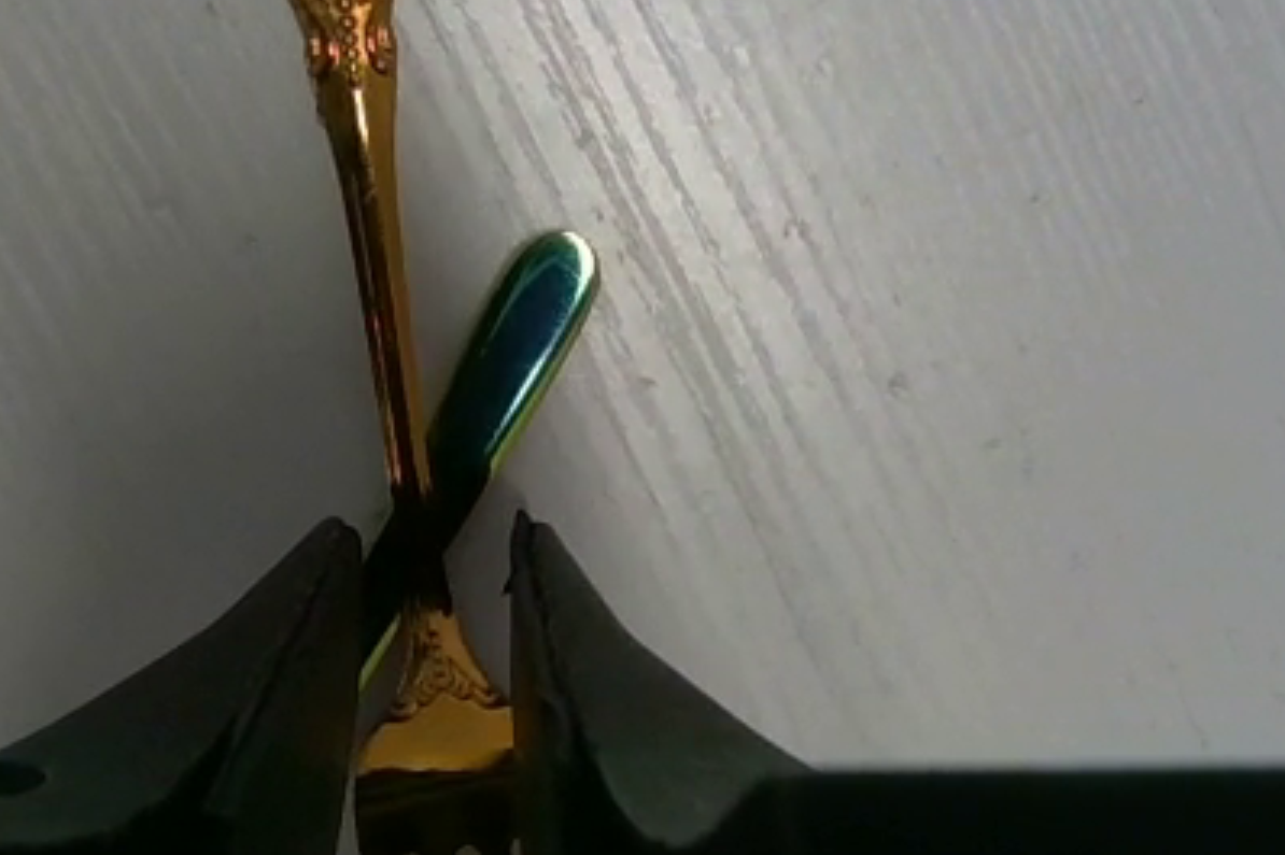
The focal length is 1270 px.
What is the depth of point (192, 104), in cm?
14.3
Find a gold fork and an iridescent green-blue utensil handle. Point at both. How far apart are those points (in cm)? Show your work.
Gold fork: at (334, 33), depth ≈ 14.2 cm
Iridescent green-blue utensil handle: at (514, 350), depth ≈ 14.7 cm
Difference across the image ≈ 4.1 cm
Depth difference = 14.7 - 14.2 = 0.5 cm
Total distance = sqrt(difference across the image^2 + depth difference^2) = sqrt(4.1^2 + 0.5^2) = 4.1 cm
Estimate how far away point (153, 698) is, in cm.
9.0
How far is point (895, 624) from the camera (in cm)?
15.8
